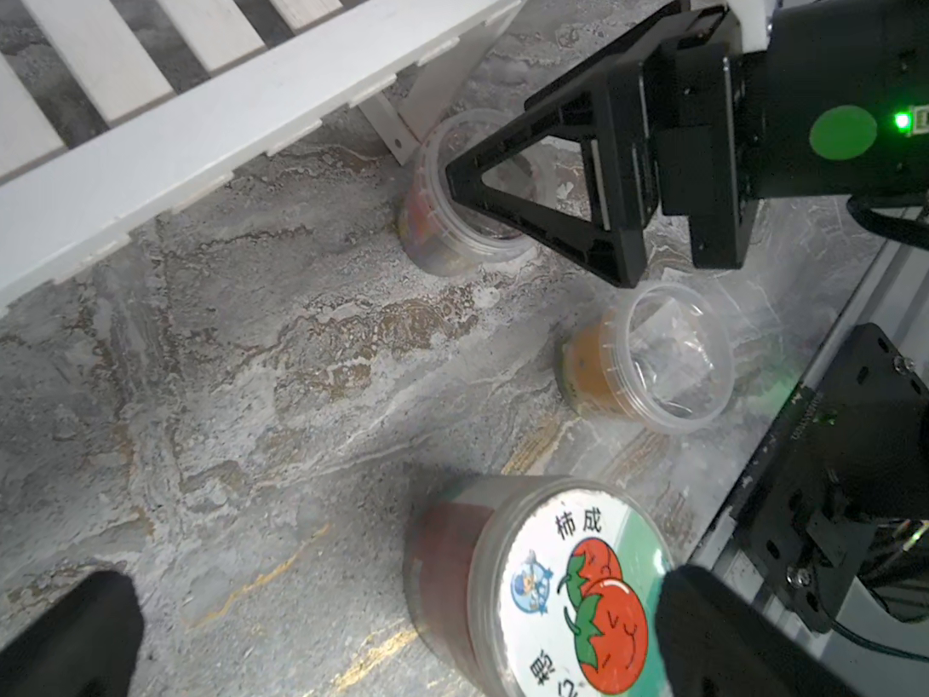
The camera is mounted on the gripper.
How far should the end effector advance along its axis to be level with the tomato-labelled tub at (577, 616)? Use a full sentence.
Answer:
Looking down the gripper's axis, the fingertips are behind the tomato-labelled tub at (577, 616) by 6.9 cm.
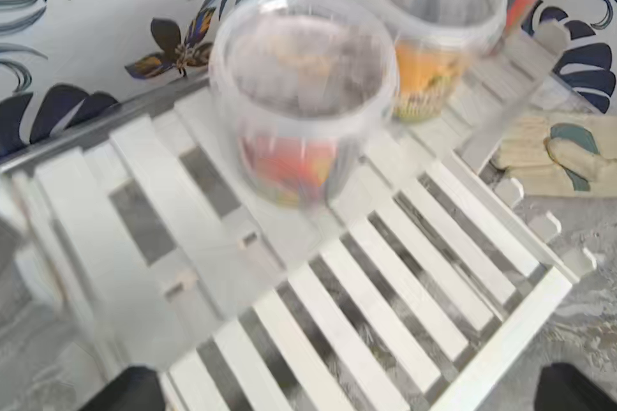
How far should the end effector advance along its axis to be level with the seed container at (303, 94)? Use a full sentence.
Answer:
Looking down the gripper's axis, the fingertips are behind the seed container at (303, 94) by 8.0 cm.
